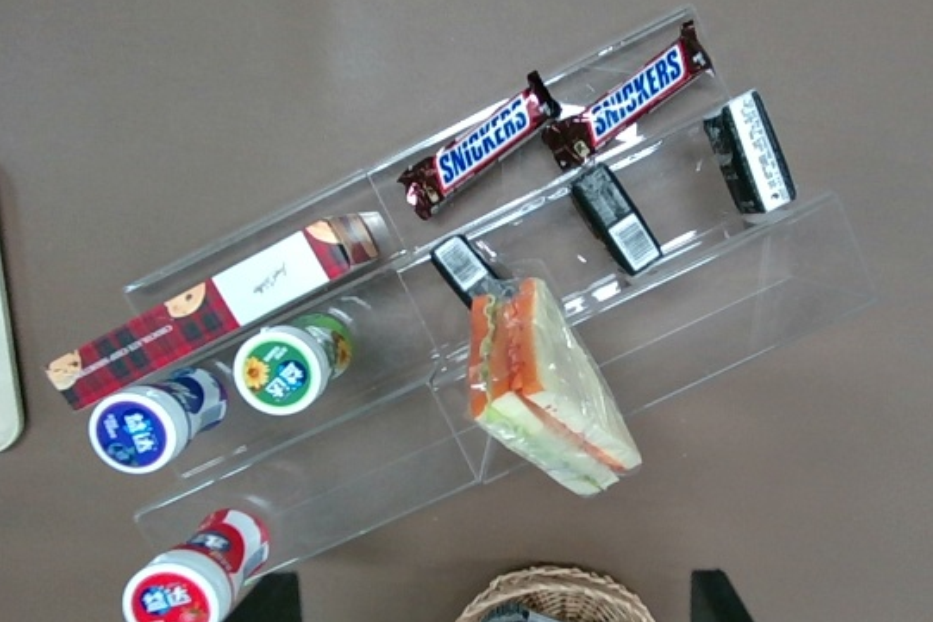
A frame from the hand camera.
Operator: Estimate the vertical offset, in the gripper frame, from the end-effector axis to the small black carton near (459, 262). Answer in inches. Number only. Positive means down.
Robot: -2.9
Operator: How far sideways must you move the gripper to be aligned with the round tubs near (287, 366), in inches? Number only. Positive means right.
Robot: -6.0
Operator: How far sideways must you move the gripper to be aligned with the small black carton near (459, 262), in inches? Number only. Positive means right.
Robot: -1.8
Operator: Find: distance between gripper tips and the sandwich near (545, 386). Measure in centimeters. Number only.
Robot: 17.4
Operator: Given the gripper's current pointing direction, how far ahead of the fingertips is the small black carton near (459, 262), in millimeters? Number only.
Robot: 288
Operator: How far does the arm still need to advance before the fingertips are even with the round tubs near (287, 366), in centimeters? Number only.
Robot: 26.2
